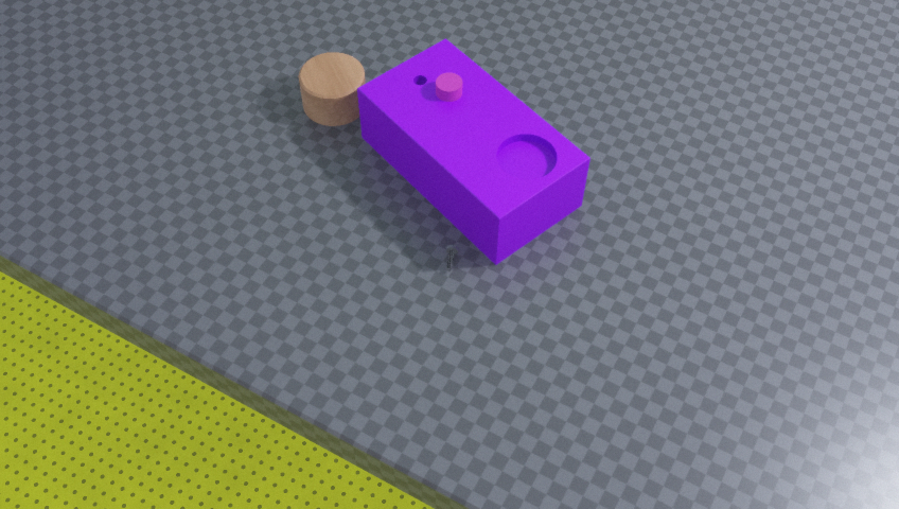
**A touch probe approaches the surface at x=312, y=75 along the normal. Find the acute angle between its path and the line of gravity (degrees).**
0

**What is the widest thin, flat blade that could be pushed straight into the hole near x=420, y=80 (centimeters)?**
0.9

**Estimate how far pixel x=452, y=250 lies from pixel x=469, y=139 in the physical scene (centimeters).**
6.7

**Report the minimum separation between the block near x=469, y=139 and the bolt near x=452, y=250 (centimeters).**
1.1

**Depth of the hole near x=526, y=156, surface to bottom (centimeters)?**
0.6

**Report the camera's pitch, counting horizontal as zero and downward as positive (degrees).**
54

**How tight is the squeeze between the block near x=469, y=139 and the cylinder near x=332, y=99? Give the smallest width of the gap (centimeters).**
1.4

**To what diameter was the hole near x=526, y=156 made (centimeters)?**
3.5

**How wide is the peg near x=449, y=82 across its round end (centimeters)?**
1.6

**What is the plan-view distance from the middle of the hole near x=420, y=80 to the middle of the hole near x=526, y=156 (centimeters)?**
8.9

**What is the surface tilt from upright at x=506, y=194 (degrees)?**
90

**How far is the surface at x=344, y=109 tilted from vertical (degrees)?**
0

